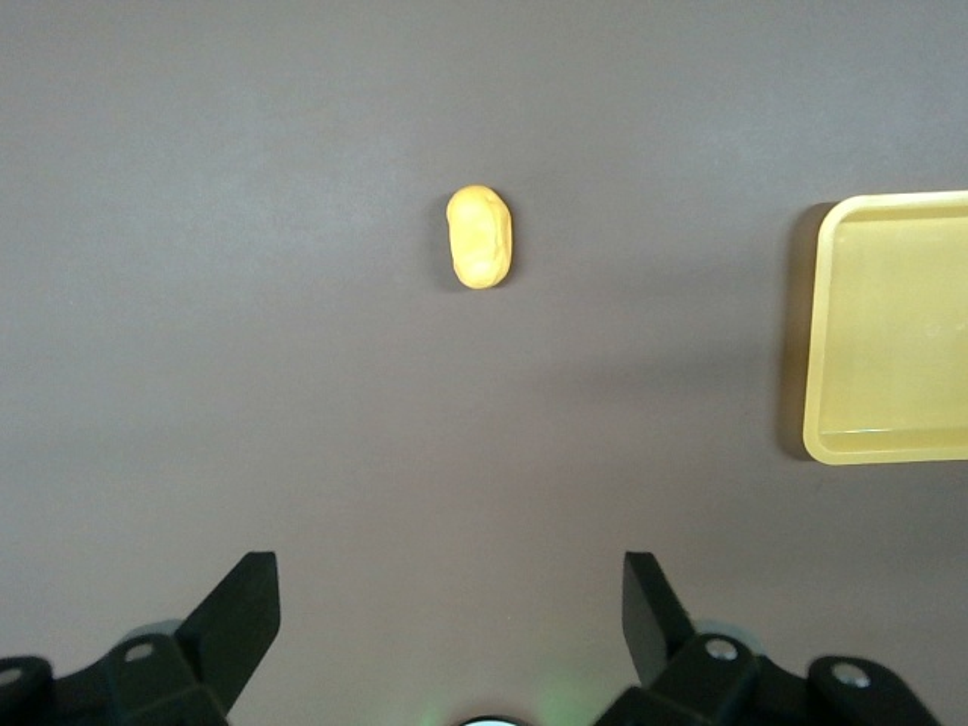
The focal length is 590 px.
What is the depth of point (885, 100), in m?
0.532
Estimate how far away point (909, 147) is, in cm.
54.0
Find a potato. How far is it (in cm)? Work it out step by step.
Position in the image: (481, 239)
Edges: (475, 184), (487, 288)
Size in pixels = √((487 − 475)² + (288 − 184)²) = 105 px
Physical size ≈ 9.1 cm
Distance = focal length × physical size ÷ size in pixels = 590 × 9.1 ÷ 105 = 51.1 cm
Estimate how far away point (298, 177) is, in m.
0.560
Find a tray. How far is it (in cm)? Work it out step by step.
Position in the image: (891, 324)
Edges: (885, 195), (885, 460)
Size in pixels = 460 − 195 = 265 px
Physical size ≈ 25.9 cm
Distance = focal length × physical size ÷ size in pixels = 590 × 25.9 ÷ 265 = 57.7 cm
